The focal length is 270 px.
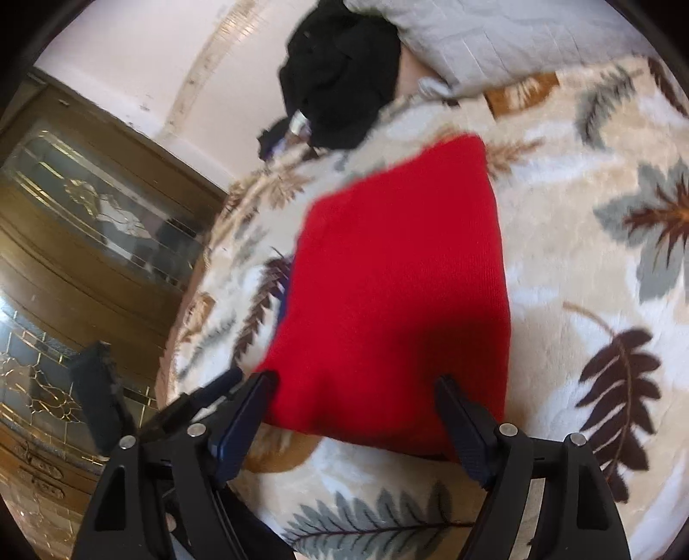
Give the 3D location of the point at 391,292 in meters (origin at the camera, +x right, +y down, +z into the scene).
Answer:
(0.028, -0.007, 0.173)

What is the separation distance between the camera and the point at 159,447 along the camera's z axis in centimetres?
6.3

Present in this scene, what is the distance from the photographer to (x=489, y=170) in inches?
8.33

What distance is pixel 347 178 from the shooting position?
1.273 ft

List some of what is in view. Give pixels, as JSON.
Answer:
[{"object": "wooden glass-fronted cabinet", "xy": [86, 224]}]

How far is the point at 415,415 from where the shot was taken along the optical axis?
0.429ft

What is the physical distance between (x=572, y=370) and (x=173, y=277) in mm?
1310

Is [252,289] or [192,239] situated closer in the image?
[252,289]

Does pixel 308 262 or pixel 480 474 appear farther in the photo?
pixel 308 262

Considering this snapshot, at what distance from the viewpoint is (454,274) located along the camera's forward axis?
153mm

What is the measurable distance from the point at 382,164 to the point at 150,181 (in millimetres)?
1184

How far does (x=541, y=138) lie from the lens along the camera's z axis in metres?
0.180

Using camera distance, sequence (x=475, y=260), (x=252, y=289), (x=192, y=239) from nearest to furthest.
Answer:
1. (x=475, y=260)
2. (x=252, y=289)
3. (x=192, y=239)

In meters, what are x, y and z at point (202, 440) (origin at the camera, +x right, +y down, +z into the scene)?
(-0.045, 0.042, 0.065)

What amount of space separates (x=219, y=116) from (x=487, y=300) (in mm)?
1250

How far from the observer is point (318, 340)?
0.626 ft

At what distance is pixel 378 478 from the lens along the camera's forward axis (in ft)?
0.493
